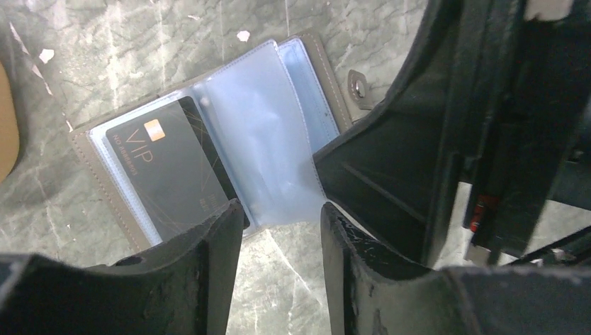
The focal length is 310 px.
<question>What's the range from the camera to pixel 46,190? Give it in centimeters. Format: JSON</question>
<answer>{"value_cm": 18.5}</answer>
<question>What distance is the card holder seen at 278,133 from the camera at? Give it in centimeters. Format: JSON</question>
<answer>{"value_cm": 18.1}</answer>
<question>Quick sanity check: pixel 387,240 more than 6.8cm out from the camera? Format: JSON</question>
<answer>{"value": true}</answer>
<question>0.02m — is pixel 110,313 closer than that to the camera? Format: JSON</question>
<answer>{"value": false}</answer>
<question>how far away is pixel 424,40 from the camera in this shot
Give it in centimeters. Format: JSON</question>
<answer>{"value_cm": 8.2}</answer>
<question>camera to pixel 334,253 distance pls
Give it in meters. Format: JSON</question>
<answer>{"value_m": 0.105}</answer>
